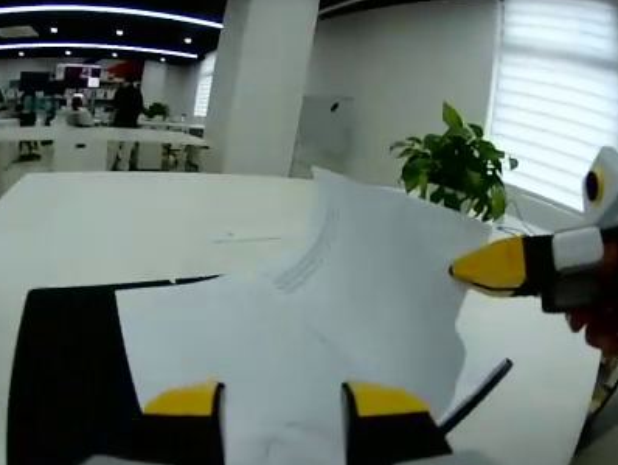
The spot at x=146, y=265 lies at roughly 0.4 metres from the camera.
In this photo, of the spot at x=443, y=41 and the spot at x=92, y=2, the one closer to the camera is the spot at x=443, y=41.
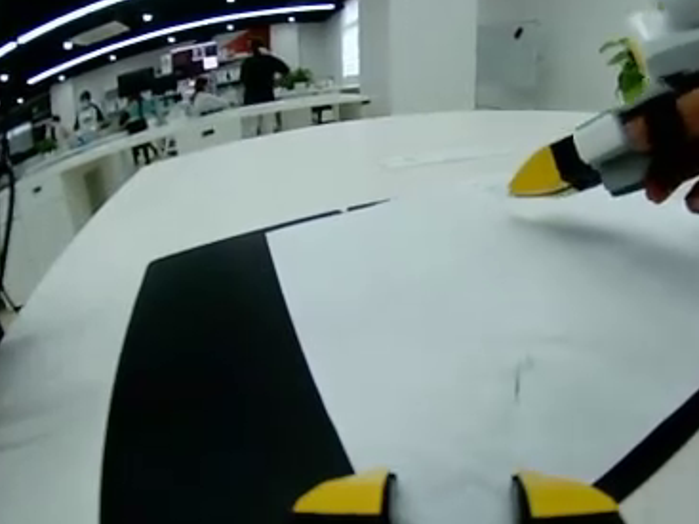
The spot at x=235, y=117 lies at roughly 2.1 metres from the camera.
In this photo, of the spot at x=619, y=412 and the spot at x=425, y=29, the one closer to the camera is the spot at x=619, y=412.
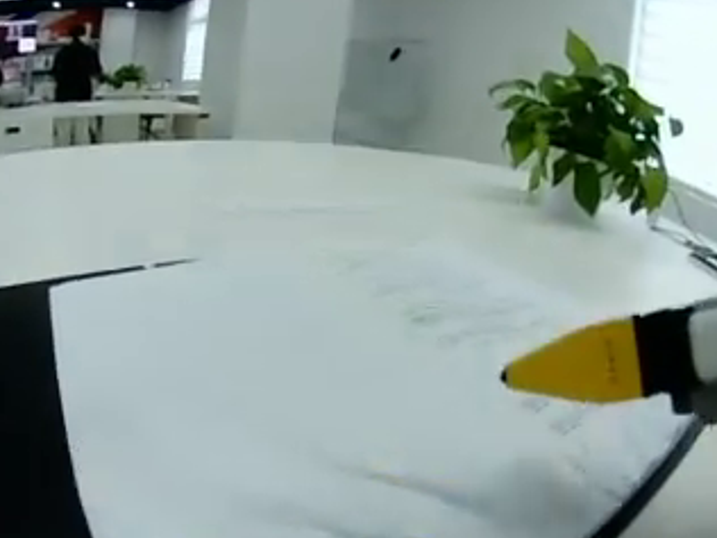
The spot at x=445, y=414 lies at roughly 0.2 metres from the camera.
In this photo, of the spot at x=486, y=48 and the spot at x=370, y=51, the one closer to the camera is the spot at x=486, y=48.
